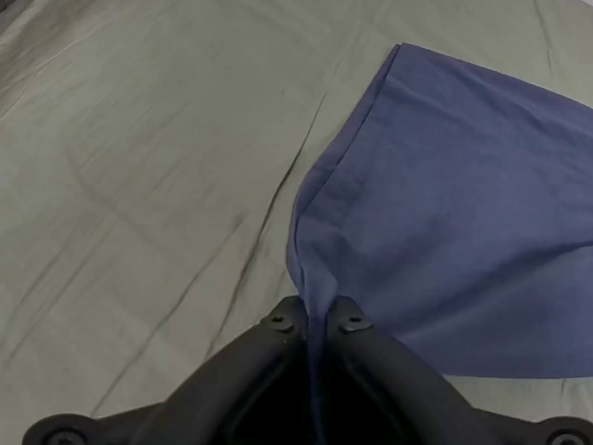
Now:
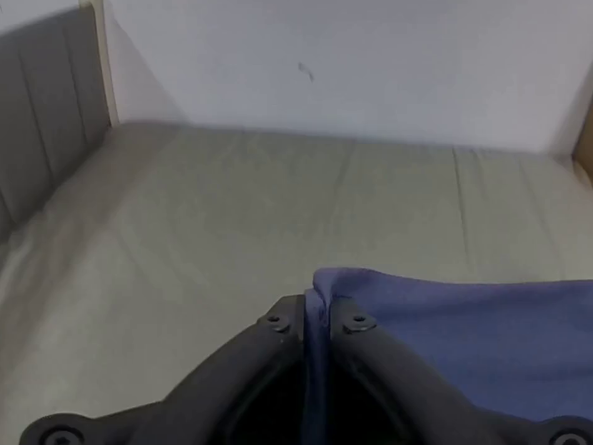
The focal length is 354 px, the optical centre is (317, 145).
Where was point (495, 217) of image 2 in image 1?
[570, 32]
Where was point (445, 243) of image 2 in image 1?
[525, 28]
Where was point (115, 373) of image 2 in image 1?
[160, 60]
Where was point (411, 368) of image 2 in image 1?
on the gripper
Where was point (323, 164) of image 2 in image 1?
out of view
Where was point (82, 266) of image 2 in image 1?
out of view
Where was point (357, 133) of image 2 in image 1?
out of view
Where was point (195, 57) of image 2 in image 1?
out of view
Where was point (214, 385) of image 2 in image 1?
on the gripper
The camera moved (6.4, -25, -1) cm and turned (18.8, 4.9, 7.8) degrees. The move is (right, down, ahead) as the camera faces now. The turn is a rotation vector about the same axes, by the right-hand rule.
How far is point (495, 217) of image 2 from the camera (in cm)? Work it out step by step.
In image 1: (570, 32)
Lens distortion: too large to triangulate
Depth by eye ≈ 71.3 cm
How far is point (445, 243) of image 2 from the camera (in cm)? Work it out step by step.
In image 1: (525, 28)
Lens distortion: too large to triangulate
Depth by eye ≈ 63.6 cm
